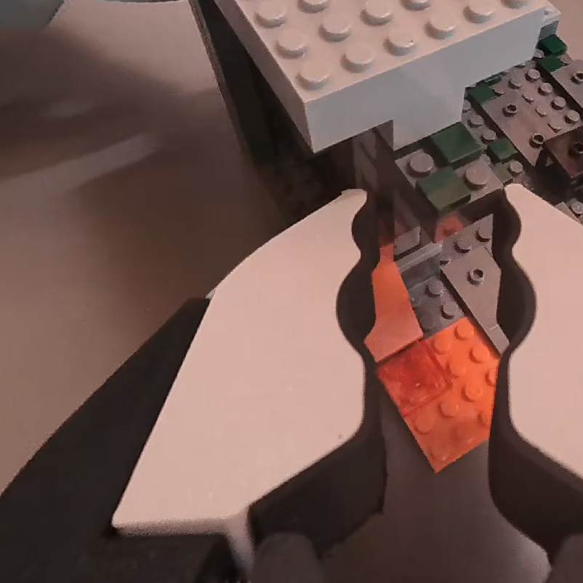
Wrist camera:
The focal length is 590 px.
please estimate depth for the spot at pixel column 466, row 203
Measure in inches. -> approximately 4.4 inches
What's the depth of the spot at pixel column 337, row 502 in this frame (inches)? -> approximately 2.9 inches
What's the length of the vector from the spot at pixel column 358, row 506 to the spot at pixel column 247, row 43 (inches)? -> approximately 3.3 inches
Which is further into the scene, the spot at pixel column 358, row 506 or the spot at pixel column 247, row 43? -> the spot at pixel column 247, row 43
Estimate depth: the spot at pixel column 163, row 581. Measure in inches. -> approximately 2.6 inches
